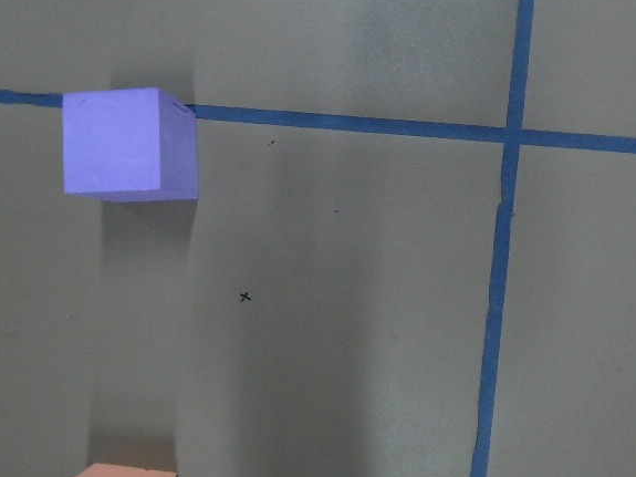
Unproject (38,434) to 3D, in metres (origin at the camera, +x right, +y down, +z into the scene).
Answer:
(-0.198, 0.139, 0.369)

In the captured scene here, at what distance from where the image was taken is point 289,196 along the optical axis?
348 millimetres

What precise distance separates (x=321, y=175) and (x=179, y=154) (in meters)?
0.093

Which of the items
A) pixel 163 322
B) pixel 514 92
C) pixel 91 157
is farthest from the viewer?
pixel 163 322

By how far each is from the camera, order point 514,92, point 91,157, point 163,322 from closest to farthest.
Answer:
point 91,157
point 514,92
point 163,322

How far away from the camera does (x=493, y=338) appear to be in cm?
33.0

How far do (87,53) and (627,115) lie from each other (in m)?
0.370

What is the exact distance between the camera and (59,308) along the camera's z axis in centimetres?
36.8

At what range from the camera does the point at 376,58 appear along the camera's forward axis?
342 mm

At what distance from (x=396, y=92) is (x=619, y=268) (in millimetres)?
184

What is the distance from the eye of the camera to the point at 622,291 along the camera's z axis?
0.321 meters

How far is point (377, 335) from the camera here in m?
0.340

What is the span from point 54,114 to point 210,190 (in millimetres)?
129

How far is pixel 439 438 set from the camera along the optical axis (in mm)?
334

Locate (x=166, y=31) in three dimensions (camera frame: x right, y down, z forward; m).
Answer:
(-0.107, -0.146, 0.361)

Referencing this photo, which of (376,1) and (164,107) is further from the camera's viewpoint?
(376,1)

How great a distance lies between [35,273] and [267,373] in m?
0.181

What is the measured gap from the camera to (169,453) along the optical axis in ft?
1.170

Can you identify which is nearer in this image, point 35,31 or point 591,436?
point 591,436

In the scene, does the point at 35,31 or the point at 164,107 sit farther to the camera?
the point at 35,31

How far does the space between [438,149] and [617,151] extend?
0.114 m

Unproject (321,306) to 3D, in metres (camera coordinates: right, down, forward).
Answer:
(0.002, 0.045, 0.345)

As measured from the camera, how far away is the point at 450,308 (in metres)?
0.334
